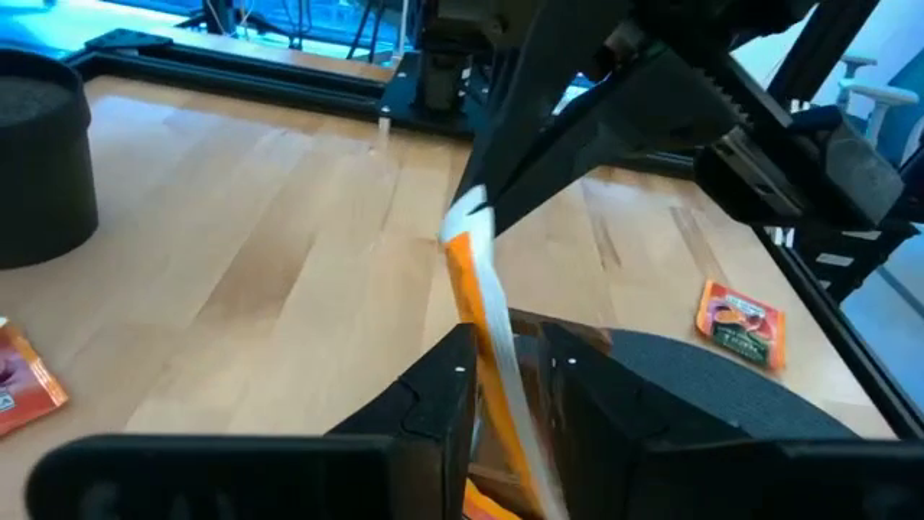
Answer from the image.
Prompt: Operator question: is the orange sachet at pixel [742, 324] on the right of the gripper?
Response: Yes.

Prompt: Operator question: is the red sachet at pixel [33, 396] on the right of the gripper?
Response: No.

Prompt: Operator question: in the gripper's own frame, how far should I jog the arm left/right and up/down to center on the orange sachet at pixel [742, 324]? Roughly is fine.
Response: Right by 0.20 meters, down by 0.11 meters.

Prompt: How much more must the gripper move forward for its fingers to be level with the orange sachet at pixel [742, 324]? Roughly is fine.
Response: About 0.23 meters.

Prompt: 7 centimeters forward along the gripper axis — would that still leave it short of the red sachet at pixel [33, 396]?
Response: Yes.

